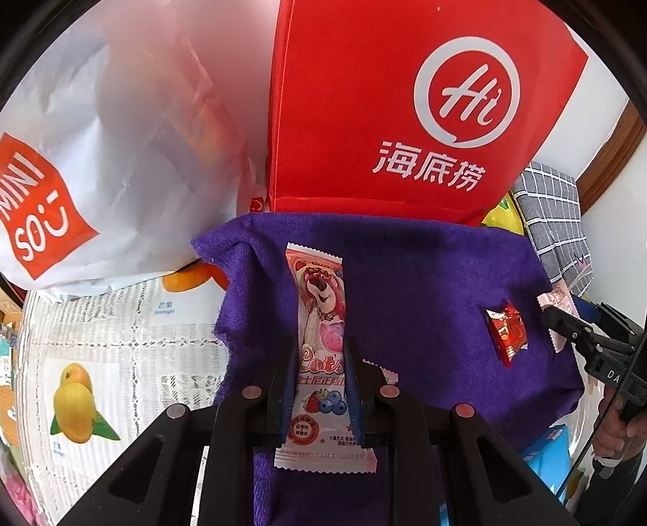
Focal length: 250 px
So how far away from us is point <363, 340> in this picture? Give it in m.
Point <363, 340> sits about 0.167 meters away.
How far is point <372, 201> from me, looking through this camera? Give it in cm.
About 18.4 centimeters from the camera.
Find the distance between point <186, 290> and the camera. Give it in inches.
6.5 inches or so.
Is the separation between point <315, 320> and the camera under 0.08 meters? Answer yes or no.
No.
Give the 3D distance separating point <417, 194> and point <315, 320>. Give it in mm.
Looks like 131 millimeters.
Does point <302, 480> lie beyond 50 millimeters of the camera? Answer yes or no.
Yes.
